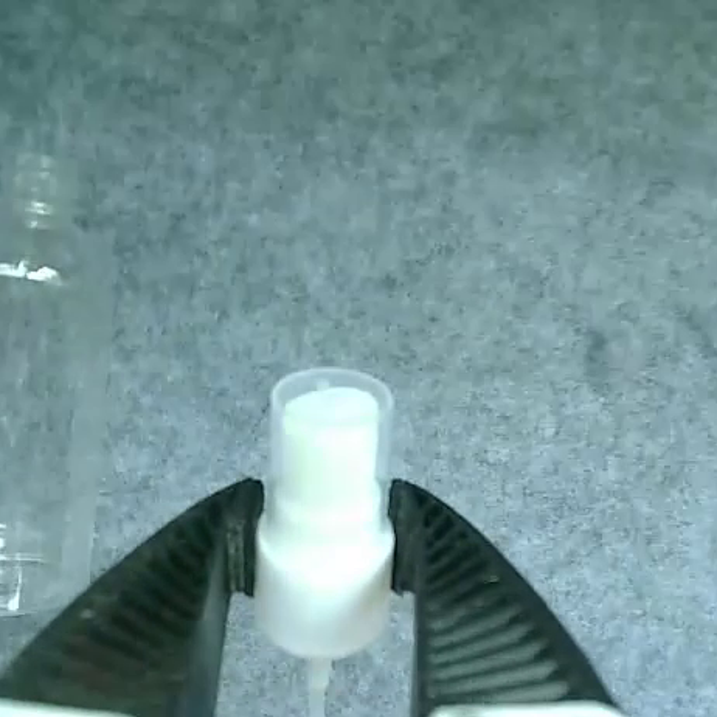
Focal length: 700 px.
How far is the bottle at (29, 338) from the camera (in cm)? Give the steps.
Real span ≈ 13.4 cm
Opposite edges: (0, 614), (49, 156)
Span in the image = √((49 − 0)² + (614 − 156)²) = 461 px
Depth = focal length × real span ÷ span in the image = 700 × 13.4 ÷ 461 = 20.3 cm
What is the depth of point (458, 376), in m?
0.213
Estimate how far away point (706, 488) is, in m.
0.223
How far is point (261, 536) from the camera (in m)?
0.114
